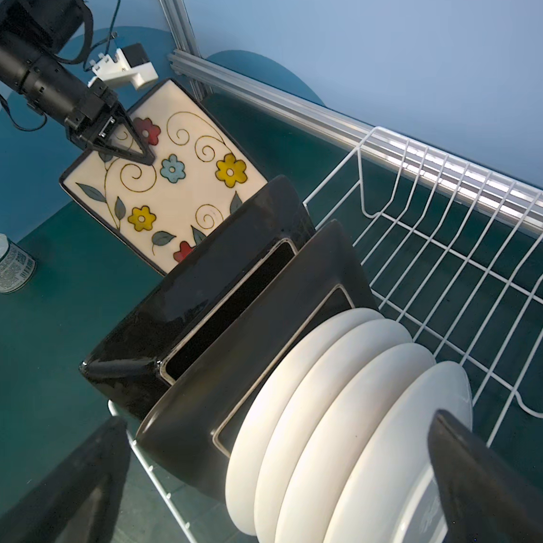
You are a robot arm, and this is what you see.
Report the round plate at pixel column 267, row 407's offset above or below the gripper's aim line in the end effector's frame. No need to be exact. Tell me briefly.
Shift 10 centimeters down.
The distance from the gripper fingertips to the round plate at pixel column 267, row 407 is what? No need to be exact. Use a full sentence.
The fingertips are 13 centimeters from the round plate at pixel column 267, row 407.
